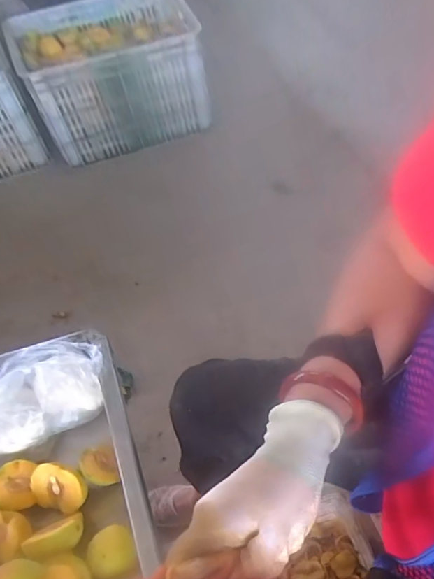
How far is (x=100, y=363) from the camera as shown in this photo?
62.6cm

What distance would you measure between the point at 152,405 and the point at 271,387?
25.46 inches

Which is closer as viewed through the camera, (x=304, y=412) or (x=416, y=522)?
(x=304, y=412)

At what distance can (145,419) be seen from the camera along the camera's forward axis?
1.066 metres

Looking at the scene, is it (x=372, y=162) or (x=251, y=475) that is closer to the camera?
(x=251, y=475)

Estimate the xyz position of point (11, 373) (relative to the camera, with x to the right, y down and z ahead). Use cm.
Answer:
(-24.4, 11.6, 60.0)

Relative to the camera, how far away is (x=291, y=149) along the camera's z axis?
196.5 cm

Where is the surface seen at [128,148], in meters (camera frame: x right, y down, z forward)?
(-0.252, -0.382, 1.779)

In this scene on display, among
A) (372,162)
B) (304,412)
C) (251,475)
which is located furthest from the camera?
(372,162)

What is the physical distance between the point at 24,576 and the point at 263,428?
28.7 cm

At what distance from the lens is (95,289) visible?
57.30 inches

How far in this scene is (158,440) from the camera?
102.3 centimetres

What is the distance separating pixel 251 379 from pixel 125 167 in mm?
1379

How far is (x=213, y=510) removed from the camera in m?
0.258

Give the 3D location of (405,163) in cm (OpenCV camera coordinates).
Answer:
(12.7, -7.4, 32.8)

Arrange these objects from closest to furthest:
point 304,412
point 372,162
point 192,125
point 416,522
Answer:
point 304,412 → point 416,522 → point 192,125 → point 372,162

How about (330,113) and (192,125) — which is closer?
(192,125)

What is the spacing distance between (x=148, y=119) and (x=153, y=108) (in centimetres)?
3.4

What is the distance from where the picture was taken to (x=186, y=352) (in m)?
1.214

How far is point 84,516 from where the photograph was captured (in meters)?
0.521

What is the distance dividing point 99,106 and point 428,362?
5.126 ft

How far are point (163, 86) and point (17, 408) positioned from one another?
4.397 feet

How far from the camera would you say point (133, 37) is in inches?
71.77
